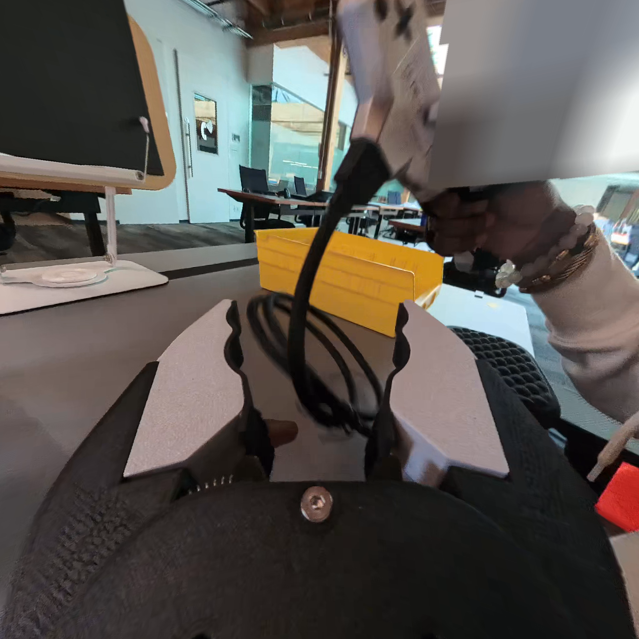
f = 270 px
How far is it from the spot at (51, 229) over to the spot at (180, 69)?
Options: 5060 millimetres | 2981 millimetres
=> 2981 millimetres
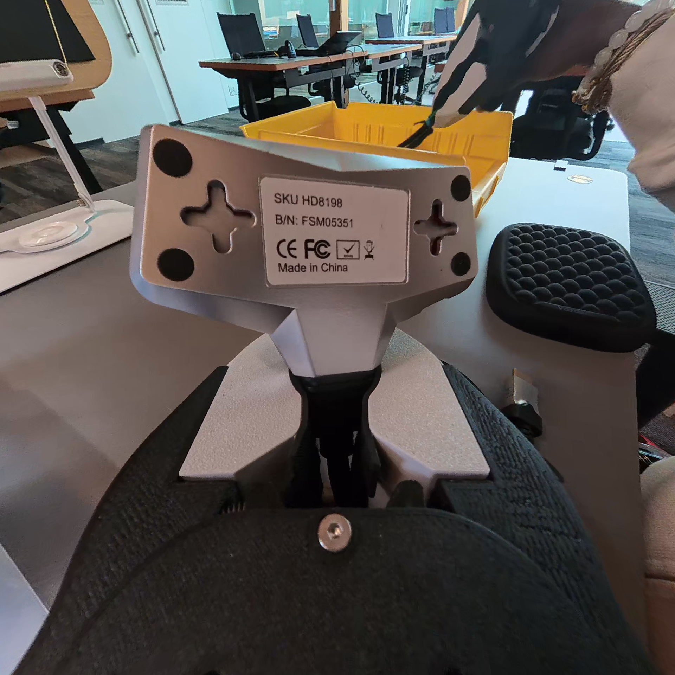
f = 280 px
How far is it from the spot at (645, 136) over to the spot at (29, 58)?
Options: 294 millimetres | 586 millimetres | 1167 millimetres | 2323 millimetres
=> 586 millimetres
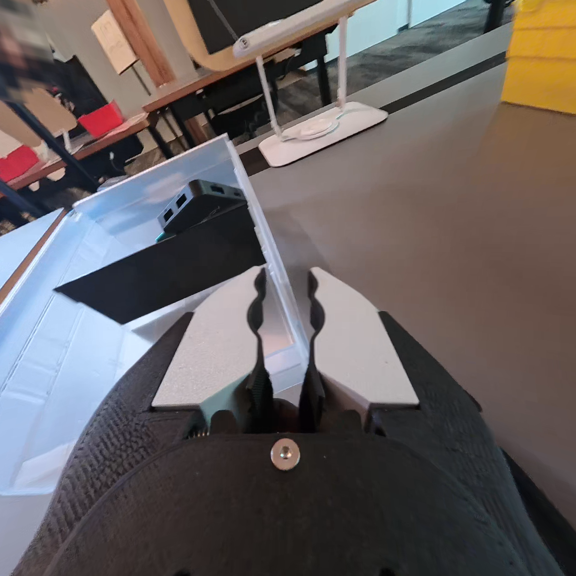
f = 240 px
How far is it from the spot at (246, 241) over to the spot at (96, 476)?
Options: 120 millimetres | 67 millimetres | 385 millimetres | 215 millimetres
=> 215 millimetres
